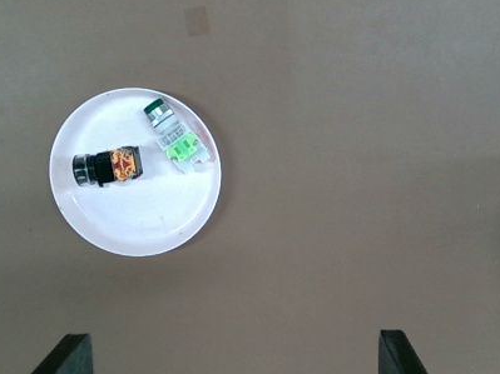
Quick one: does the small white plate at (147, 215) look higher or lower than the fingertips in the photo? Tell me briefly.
The small white plate at (147, 215) is higher in the photo.

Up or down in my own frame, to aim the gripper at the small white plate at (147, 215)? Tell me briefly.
The gripper should go down.

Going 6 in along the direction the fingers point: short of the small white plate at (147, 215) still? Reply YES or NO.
YES

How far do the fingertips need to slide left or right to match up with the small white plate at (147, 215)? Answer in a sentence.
Seen from the wrist camera, the small white plate at (147, 215) is offset from the fingertips by 12.8 cm to the left.

